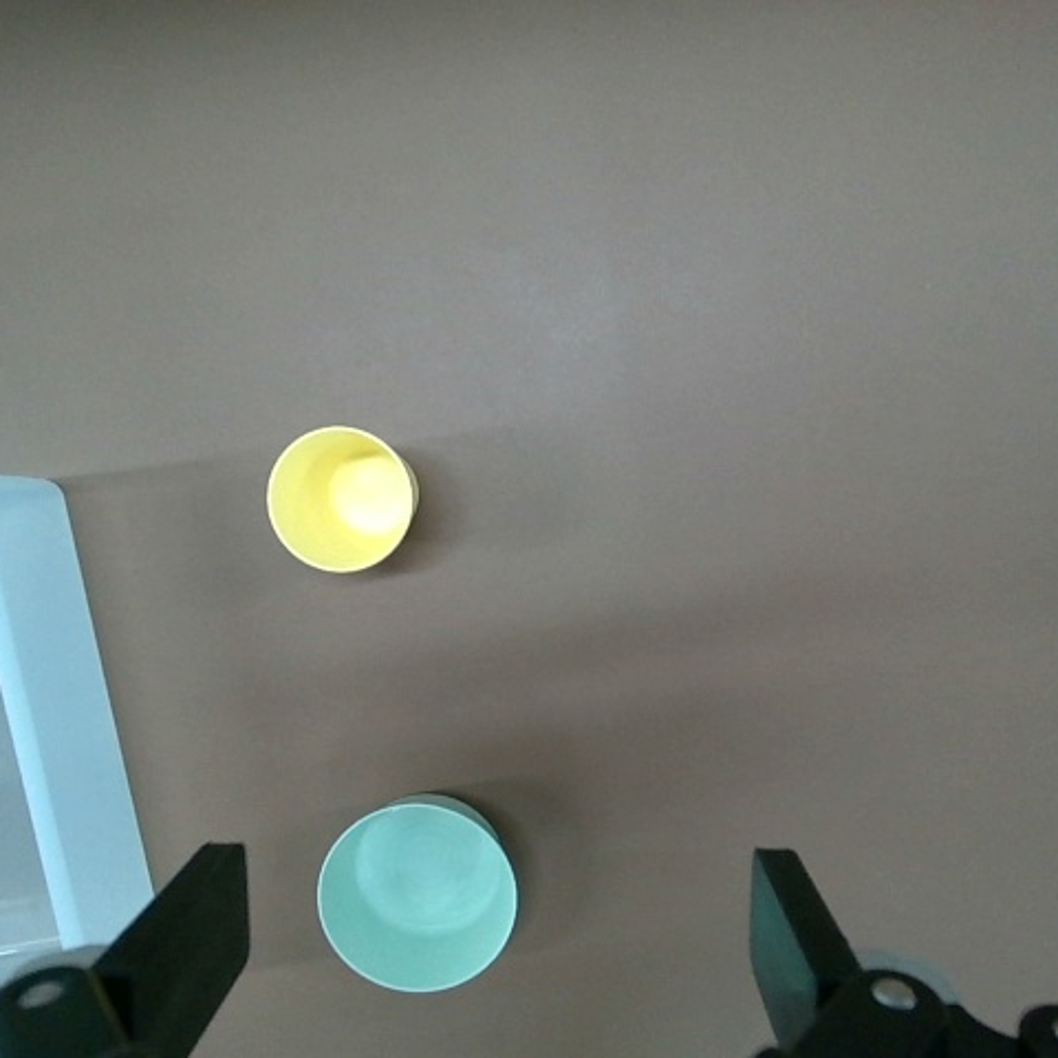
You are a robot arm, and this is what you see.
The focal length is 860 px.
- Find the table and give the pixel. Not visible? Then just say 'missing'.
- [838, 329]
